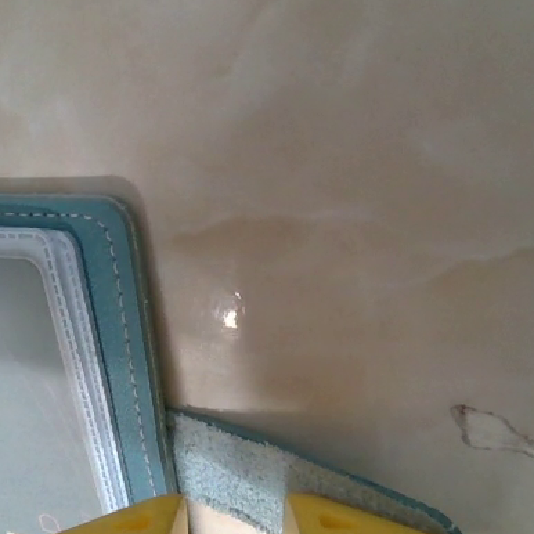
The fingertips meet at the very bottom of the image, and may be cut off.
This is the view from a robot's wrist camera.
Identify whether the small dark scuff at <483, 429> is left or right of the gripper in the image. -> Right for the small dark scuff at <483, 429>.
